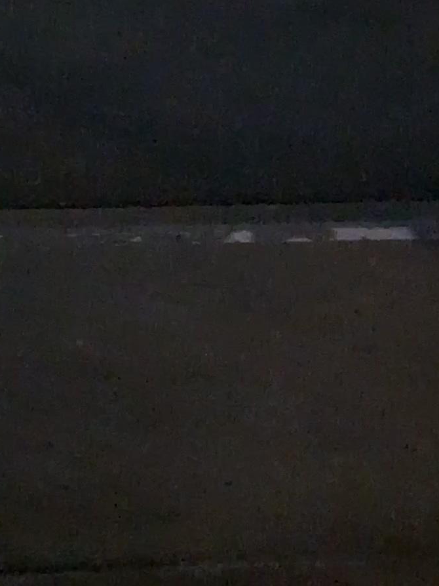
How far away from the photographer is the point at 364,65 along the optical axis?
351cm

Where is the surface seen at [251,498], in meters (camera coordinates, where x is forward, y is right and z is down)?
(1.76, 0.05, 0.35)

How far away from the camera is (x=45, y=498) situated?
175 centimetres

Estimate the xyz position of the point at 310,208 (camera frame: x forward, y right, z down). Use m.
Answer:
(2.55, 0.22, -0.21)

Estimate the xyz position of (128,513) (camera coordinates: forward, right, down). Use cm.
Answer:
(173, -15, 36)

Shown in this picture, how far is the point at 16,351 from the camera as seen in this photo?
6.71ft

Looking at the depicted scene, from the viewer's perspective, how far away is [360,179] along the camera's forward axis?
2.88 m

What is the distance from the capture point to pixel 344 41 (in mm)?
3666

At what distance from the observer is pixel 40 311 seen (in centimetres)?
214

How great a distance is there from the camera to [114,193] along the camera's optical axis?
2818 mm

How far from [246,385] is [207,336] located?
6.2 inches

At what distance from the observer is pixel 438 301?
2205 millimetres

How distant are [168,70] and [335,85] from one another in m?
0.55

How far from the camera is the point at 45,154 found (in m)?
2.96

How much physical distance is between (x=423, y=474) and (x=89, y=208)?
1.19 metres
